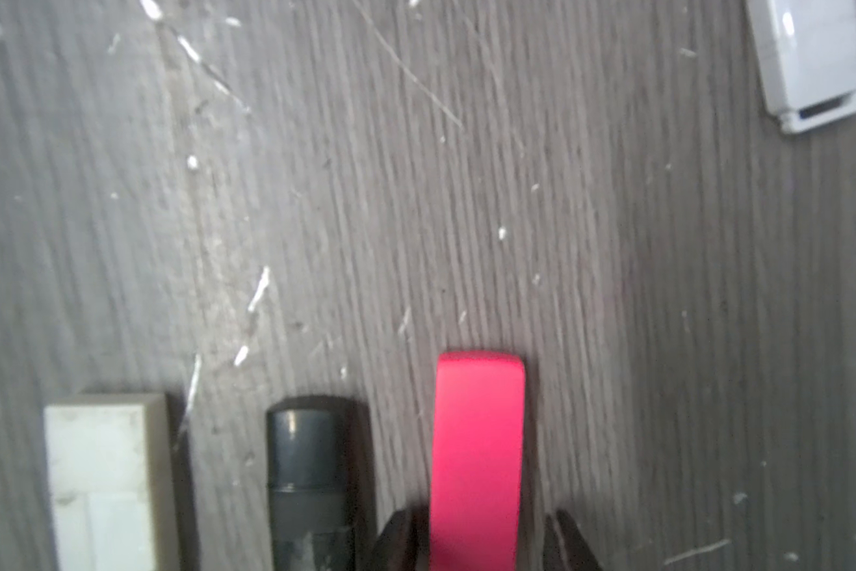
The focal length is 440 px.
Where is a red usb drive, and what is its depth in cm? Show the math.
Position in the image: (466, 547)
Edge pixels: (431, 493), (519, 498)
Size in pixels = √((519 - 431)² + (498 - 493)²) = 88 px
Actual size ≈ 1.7 cm
Distance from the camera = focal length × actual size / size in pixels = 440 × 1.7 / 88 = 8.5 cm
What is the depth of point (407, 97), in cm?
8.6
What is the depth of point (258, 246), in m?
0.09
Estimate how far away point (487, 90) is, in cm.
8.7
